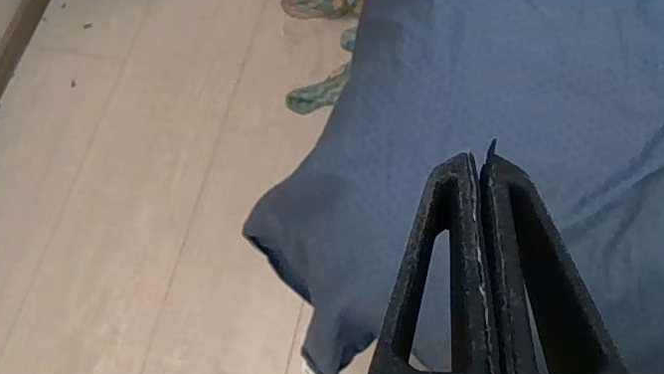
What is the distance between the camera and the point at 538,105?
40.9 centimetres

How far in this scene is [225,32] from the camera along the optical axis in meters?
1.247

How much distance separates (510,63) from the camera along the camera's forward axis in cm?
42.2

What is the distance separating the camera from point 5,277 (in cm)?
108.8

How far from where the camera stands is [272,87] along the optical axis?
47.29 inches

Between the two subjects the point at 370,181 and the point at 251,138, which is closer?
the point at 370,181

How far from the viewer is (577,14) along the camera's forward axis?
43.3cm

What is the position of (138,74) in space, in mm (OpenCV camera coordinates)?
(-341, -202, 1219)

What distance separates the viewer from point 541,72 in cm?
41.8

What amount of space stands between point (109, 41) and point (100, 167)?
0.829ft

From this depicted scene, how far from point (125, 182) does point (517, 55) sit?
0.856 m

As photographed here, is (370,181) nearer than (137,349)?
Yes

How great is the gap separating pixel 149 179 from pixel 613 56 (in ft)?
2.875

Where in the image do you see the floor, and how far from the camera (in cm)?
(82,229), 111.2 cm

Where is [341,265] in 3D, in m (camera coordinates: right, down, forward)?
(0.008, 0.056, 0.465)

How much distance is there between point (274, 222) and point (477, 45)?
219 millimetres

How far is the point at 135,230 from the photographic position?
110.5cm
